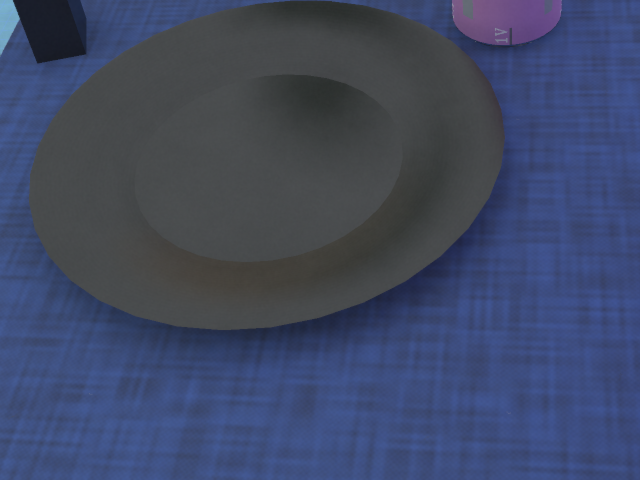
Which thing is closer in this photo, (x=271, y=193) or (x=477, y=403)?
(x=477, y=403)

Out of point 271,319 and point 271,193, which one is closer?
point 271,319

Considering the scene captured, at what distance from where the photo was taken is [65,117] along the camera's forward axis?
65.4cm

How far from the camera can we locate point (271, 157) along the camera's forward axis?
2.061 feet

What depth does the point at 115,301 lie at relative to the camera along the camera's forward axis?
550 mm

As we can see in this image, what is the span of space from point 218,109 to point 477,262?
7.61 inches

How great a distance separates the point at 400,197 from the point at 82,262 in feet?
0.553

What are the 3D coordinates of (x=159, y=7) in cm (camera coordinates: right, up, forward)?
(-10.7, 15.6, 75.0)

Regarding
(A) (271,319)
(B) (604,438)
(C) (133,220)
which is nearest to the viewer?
(B) (604,438)

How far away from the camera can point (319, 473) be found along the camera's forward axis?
1.610 feet

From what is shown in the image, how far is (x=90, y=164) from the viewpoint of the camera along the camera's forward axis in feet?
2.075

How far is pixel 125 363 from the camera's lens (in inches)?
21.50

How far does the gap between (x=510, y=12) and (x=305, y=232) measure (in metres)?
0.187

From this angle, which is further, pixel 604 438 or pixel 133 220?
pixel 133 220

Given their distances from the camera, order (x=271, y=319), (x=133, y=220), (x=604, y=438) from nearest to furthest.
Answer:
(x=604, y=438) < (x=271, y=319) < (x=133, y=220)

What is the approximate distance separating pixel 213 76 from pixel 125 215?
0.394 ft

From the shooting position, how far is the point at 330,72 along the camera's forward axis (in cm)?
67.1

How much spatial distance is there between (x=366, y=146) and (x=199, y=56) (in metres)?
0.133

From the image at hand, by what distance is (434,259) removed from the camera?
0.542 metres

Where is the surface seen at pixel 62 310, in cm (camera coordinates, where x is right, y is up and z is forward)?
(-13.2, -3.6, 57.5)

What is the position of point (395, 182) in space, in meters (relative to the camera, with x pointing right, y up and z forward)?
(0.041, 0.031, 0.602)

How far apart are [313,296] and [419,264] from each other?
54 millimetres

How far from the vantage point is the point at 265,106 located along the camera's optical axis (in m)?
0.659
